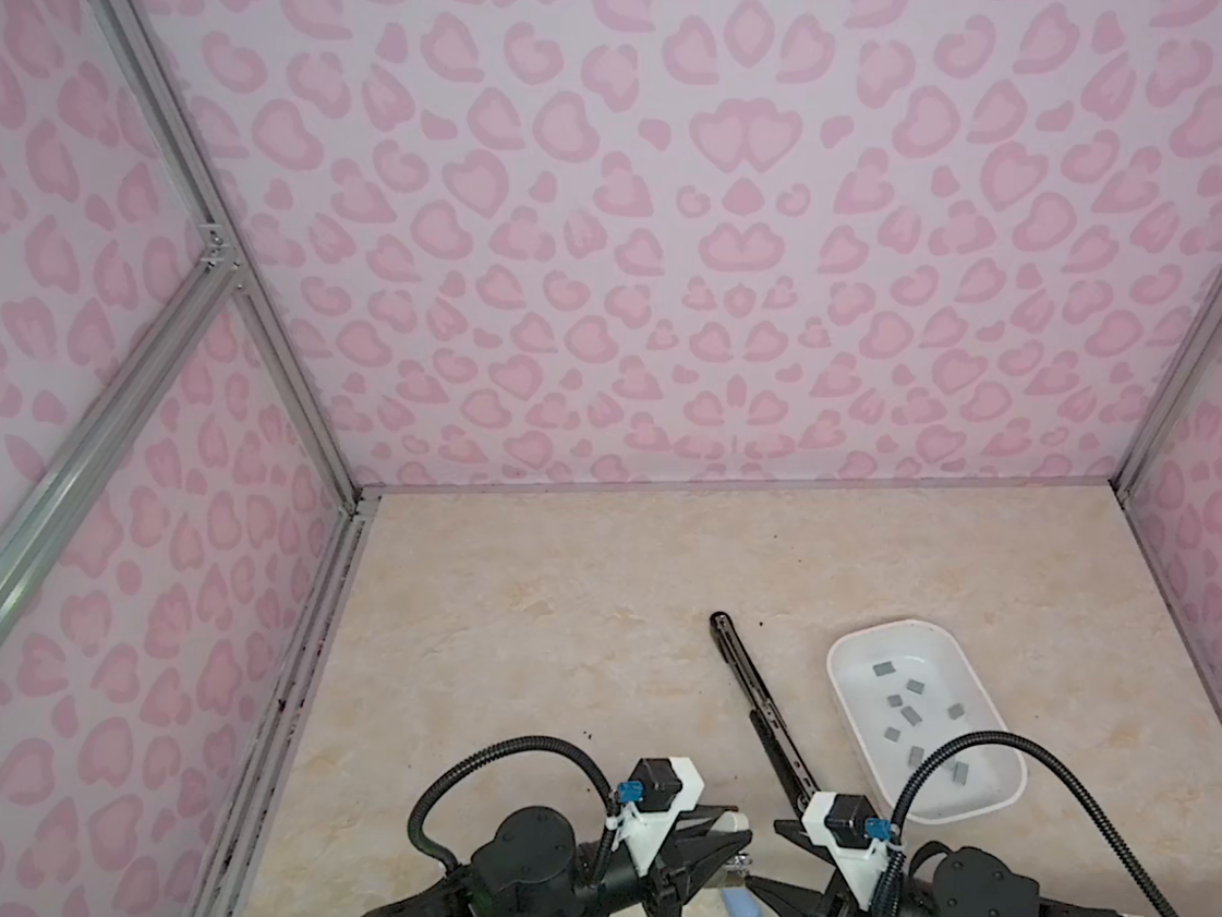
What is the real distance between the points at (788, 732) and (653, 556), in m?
0.33
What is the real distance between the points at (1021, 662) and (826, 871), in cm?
38.0
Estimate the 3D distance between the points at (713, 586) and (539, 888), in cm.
60.7
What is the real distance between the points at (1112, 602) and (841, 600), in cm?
36.7
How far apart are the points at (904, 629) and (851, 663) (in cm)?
7.8
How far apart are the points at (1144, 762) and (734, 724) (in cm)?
47.9
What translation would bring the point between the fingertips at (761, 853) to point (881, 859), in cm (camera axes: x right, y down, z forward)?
8.4, -2.9, -9.4
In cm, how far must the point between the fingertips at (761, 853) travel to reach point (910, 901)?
13.7
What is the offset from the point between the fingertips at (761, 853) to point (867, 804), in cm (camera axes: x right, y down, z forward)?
7.2, -7.3, -9.9
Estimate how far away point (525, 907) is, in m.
0.58
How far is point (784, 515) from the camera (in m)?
1.21
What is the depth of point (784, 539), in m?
1.17
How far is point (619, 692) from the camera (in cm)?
101.4
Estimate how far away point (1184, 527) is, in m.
1.15
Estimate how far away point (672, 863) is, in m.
0.63
